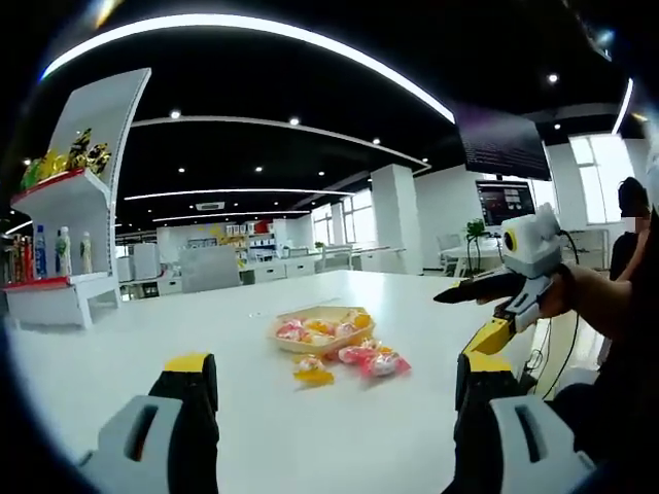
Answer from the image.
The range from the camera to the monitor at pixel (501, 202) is 0.77 metres.
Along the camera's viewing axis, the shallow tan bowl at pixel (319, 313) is 0.50 metres out.
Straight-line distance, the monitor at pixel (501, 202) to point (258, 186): 5.35 metres.
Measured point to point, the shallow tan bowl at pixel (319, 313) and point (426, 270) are 4.88 metres apart.
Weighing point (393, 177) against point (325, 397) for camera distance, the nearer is point (325, 397).
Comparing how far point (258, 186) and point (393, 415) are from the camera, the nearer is point (393, 415).
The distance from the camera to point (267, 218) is 6.13 metres.
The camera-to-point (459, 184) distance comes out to 4.21 metres.
